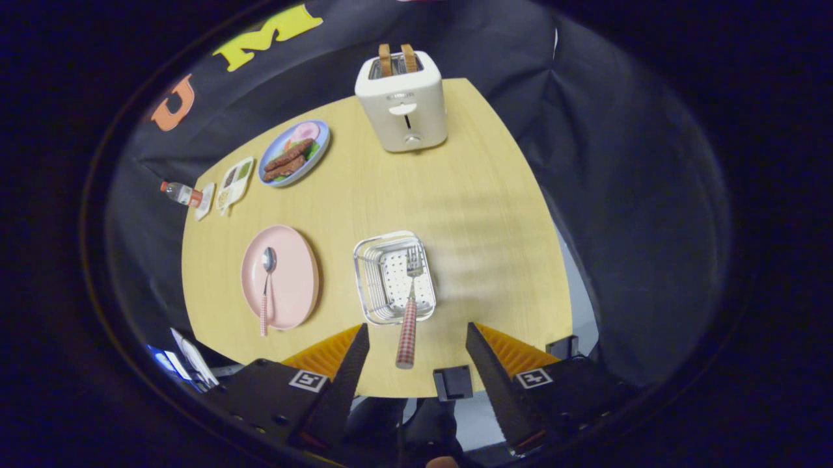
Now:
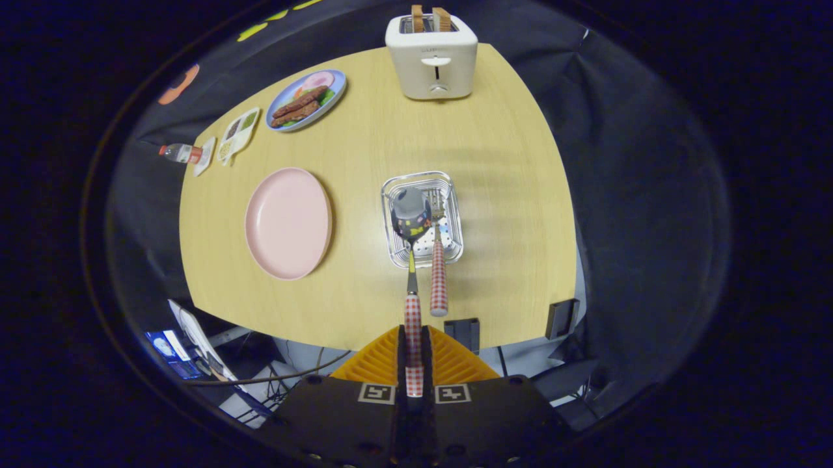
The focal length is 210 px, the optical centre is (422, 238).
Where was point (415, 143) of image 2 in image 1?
[394, 198]
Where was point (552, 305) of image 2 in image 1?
[548, 345]
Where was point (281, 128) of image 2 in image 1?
[272, 183]
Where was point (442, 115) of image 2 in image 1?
[419, 166]
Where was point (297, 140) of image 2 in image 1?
[286, 196]
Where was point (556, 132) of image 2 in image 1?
[542, 166]
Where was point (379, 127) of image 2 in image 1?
[360, 182]
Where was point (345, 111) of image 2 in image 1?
[330, 165]
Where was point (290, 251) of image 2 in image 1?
[281, 303]
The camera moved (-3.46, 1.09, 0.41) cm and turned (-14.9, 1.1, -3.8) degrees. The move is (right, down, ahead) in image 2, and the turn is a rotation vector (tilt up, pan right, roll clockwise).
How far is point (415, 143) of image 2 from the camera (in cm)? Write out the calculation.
In image 1: (394, 198)
Lens distortion: too large to triangulate
Depth by eye ~ 31.0 cm
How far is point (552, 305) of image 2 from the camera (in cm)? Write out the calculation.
In image 1: (548, 345)
Lens distortion: too large to triangulate
Depth by eye ~ 28.6 cm
